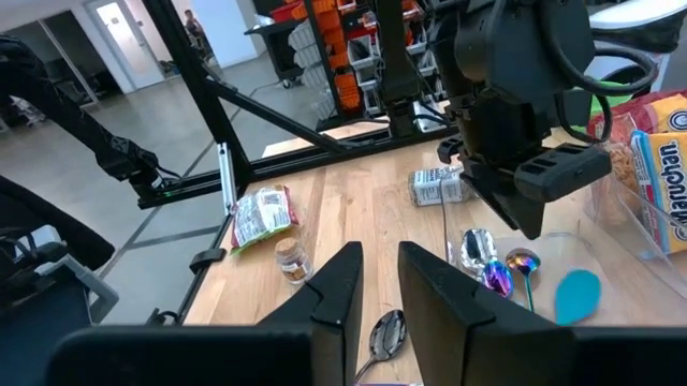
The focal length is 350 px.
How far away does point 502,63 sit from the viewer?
0.665 ft

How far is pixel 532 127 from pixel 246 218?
452 millimetres

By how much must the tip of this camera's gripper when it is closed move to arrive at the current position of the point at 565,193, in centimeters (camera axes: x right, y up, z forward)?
(14.3, 2.0, 13.1)

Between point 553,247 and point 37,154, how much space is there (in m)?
6.673

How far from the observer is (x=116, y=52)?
5.187 m

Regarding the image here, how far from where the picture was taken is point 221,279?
535 millimetres

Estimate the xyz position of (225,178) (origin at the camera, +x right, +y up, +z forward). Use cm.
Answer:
(-24.5, 3.4, 70.5)

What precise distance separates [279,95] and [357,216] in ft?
12.832

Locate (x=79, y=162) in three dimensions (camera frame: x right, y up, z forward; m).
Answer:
(-3.424, 0.420, 4.404)

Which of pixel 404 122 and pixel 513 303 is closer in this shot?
pixel 513 303

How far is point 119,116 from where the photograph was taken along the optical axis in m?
5.157

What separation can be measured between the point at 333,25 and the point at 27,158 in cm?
517.7

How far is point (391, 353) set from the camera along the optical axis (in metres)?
0.351

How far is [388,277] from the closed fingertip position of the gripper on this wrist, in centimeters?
35.0

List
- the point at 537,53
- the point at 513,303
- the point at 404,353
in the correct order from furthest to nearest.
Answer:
1. the point at 404,353
2. the point at 537,53
3. the point at 513,303

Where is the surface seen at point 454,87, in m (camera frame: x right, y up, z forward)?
(0.092, 0.091, 0.291)

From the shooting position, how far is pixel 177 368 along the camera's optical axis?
3.5 centimetres

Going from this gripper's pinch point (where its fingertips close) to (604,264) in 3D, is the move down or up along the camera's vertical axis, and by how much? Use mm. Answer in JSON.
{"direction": "down", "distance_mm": 57}

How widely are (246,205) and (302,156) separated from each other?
21.1cm

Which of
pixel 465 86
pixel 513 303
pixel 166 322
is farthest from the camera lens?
pixel 166 322

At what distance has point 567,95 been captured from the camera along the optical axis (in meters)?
0.296

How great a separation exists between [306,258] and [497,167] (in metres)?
0.285

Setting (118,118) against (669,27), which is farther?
(118,118)

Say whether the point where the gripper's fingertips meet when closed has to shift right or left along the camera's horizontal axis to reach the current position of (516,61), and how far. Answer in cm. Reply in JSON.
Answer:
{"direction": "right", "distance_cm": 9.1}

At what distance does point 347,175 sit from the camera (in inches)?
26.94

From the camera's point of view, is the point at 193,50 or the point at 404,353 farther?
the point at 193,50

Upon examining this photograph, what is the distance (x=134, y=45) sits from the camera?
523.1 cm
